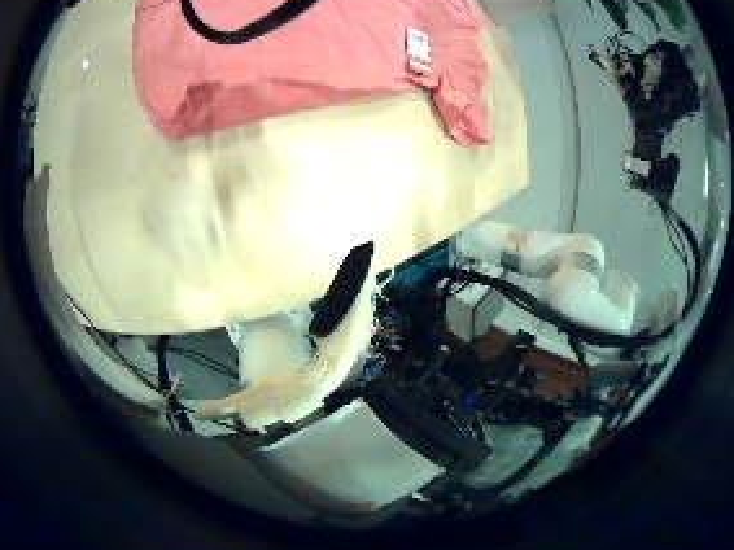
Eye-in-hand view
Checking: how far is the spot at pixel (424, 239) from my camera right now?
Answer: 33.3 cm
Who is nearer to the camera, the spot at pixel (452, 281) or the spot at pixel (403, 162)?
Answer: the spot at pixel (403, 162)
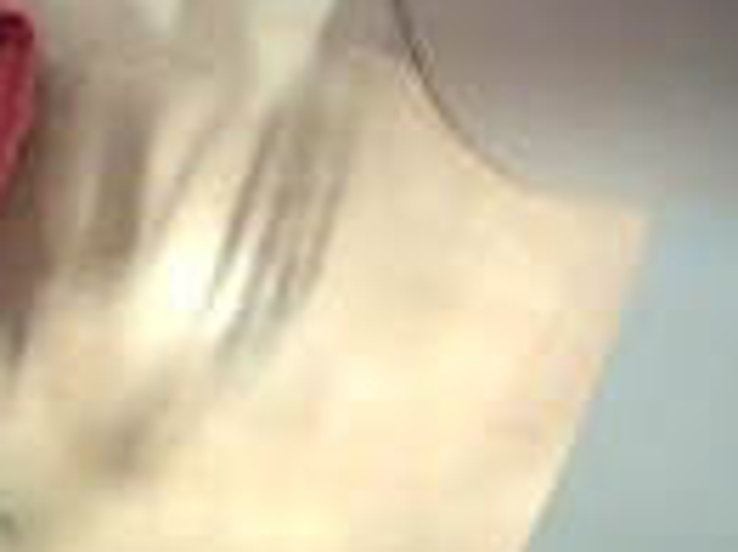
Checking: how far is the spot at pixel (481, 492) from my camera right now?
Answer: 19.3 cm
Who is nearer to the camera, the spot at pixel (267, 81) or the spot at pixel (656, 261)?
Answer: the spot at pixel (267, 81)
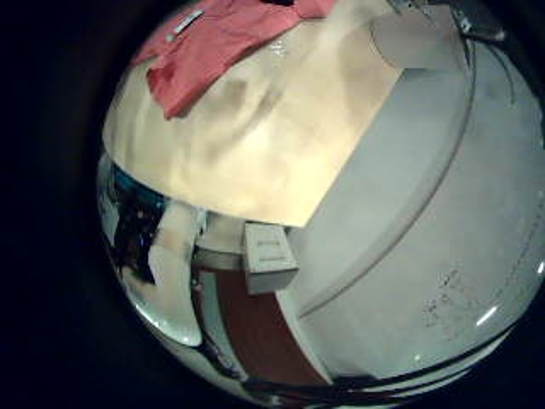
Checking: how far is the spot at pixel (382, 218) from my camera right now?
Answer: 66.0 cm
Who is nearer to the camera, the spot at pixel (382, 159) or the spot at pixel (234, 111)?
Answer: the spot at pixel (234, 111)
